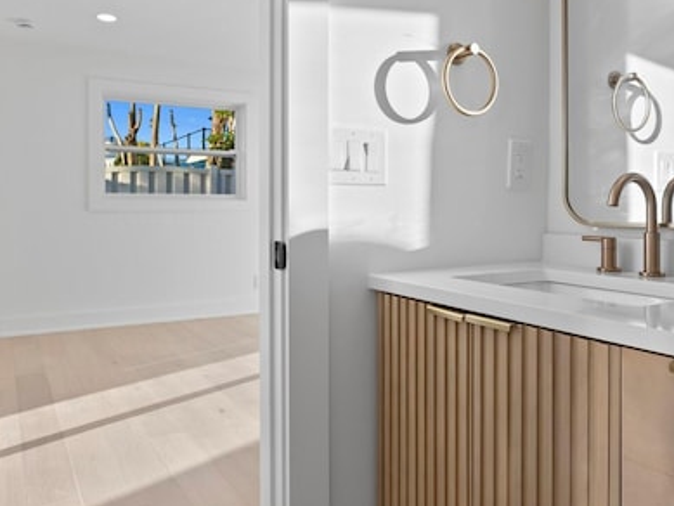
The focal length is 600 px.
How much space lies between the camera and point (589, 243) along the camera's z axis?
1483 mm

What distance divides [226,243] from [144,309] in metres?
0.91

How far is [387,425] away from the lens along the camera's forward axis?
133 cm

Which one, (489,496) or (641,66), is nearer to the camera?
(489,496)

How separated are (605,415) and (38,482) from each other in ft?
6.83

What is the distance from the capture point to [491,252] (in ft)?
4.99

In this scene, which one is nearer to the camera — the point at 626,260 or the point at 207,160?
the point at 626,260

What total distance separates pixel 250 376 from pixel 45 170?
2.51 meters

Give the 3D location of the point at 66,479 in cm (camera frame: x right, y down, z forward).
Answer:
(-98, 82, 225)

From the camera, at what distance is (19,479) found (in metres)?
2.25

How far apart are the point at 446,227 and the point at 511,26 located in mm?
556

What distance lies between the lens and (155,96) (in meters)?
5.15

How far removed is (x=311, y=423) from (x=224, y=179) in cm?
455

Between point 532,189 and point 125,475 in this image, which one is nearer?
point 532,189

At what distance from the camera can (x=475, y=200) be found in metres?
1.48

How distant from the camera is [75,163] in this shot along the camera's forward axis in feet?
15.8

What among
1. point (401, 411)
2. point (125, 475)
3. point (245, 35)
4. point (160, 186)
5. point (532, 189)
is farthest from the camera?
point (160, 186)

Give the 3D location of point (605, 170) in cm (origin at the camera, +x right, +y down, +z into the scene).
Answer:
(66, -20, 146)

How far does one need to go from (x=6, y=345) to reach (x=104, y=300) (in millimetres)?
833

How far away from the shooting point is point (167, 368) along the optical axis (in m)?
3.76

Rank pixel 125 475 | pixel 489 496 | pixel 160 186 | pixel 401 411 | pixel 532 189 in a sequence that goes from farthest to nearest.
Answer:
pixel 160 186, pixel 125 475, pixel 532 189, pixel 401 411, pixel 489 496

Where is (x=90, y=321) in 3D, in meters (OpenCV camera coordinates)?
(-1.97, 0.55, 4.90)

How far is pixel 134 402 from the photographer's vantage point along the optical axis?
122 inches
